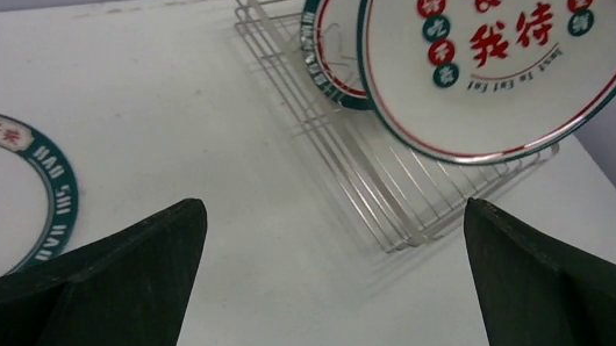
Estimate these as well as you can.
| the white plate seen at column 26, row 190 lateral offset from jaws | left by 29.2 cm |
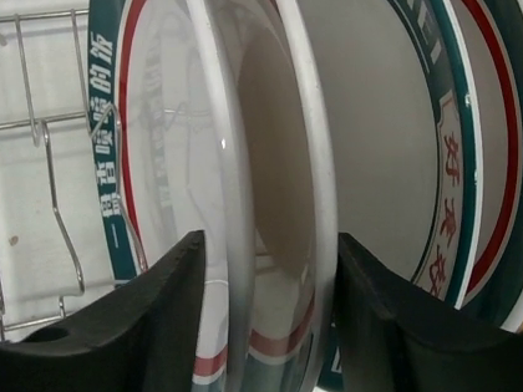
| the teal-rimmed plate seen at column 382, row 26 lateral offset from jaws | right by 3.9 cm |
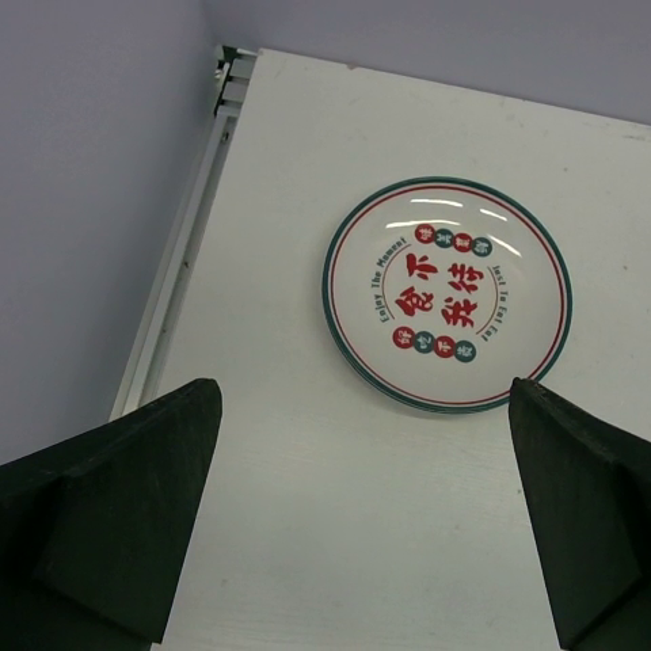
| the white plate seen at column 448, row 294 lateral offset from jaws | right by 5.8 cm |
